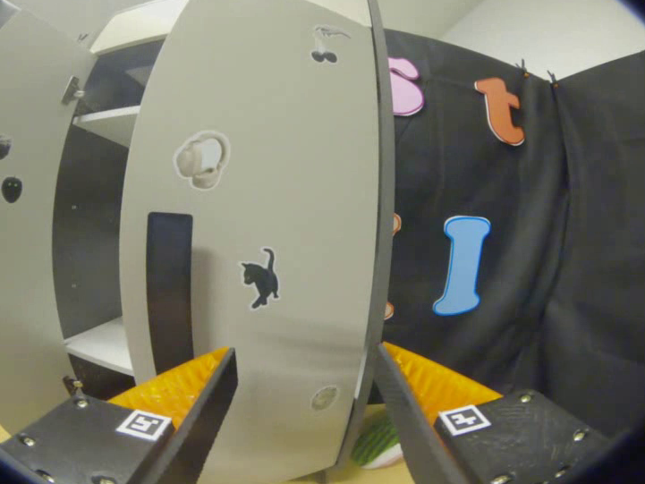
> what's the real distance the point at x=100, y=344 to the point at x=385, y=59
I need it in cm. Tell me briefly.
Around 70.0 centimeters, point to point.
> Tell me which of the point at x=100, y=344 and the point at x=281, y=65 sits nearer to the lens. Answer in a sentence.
It's the point at x=281, y=65.
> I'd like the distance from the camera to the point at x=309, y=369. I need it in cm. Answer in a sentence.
It's roughly 29.1 centimeters from the lens.
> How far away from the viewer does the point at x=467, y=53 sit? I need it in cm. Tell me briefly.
Around 68.6 centimeters.
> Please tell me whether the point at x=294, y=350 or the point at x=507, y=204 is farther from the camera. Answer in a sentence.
The point at x=507, y=204 is further away.
